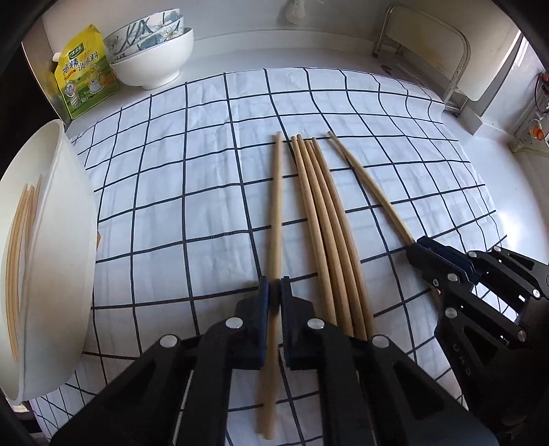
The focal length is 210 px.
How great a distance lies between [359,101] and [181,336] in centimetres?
27.6

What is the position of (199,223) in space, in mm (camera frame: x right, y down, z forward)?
(-48, -4, 131)

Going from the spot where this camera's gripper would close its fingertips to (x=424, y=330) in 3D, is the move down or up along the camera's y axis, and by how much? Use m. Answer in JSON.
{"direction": "down", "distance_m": 0.035}

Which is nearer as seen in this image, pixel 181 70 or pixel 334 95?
pixel 334 95

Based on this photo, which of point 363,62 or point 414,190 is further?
point 363,62

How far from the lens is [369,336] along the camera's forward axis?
0.346ft

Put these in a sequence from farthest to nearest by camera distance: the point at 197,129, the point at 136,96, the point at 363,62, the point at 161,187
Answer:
1. the point at 363,62
2. the point at 136,96
3. the point at 197,129
4. the point at 161,187

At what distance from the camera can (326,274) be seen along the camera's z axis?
0.121m

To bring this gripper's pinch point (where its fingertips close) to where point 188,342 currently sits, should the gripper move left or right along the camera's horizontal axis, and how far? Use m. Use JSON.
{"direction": "left", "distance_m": 0.034}

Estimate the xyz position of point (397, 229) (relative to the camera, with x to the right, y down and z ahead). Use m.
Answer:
(0.091, 0.000, 0.136)

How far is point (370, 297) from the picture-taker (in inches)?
4.63

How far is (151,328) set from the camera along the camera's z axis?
10.5 cm

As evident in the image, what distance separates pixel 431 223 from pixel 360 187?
70mm

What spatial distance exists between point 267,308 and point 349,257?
0.208 ft

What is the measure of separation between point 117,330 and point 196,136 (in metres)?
0.168

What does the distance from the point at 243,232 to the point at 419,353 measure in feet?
0.482

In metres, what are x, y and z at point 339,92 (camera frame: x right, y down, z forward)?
(0.075, -0.155, 0.192)

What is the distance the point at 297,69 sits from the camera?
18.1cm

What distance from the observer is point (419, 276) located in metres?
0.122

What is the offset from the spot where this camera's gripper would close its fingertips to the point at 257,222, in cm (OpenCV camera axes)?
(-1.0, -3.9, 0.4)

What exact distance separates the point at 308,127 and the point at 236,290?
0.148 meters

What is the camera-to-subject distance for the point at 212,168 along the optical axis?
0.149m

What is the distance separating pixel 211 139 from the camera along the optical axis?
161mm

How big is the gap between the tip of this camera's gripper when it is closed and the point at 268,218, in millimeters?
43

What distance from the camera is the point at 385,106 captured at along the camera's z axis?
19.7 cm

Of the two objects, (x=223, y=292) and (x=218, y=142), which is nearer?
(x=223, y=292)

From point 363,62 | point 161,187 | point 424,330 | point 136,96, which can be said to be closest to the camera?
point 424,330
